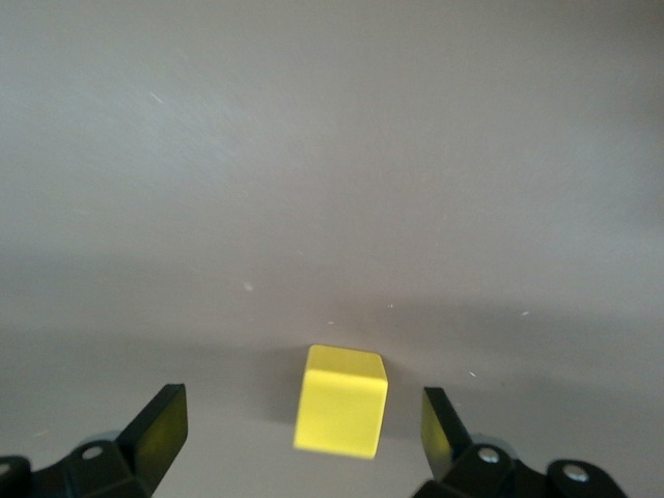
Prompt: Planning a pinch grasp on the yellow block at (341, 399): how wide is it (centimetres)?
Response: About 5.0 cm across.

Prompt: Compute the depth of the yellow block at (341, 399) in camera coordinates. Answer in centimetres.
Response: 23.8 cm.

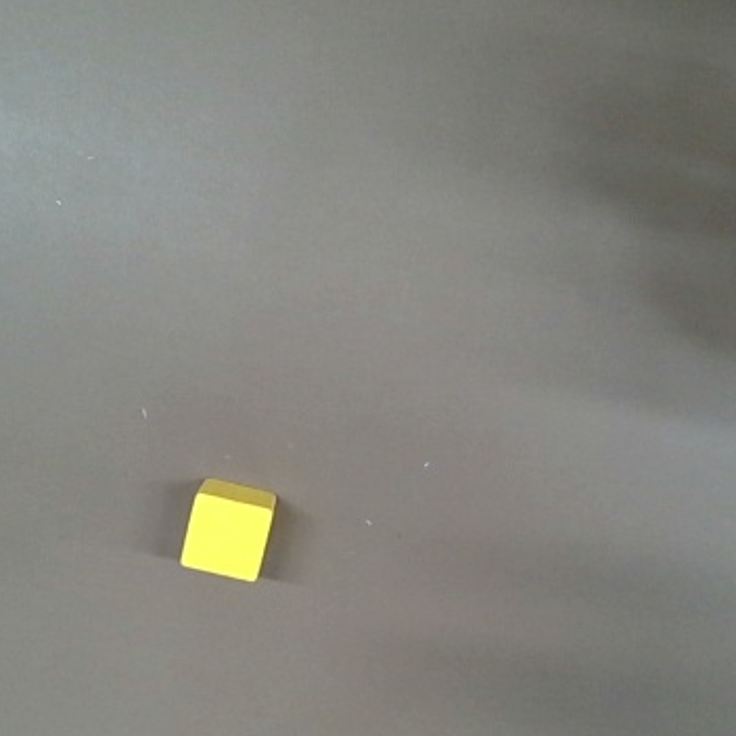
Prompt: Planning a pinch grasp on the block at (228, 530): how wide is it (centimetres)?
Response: About 5.1 cm across.

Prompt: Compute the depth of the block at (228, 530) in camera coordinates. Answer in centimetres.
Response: 50.8 cm.

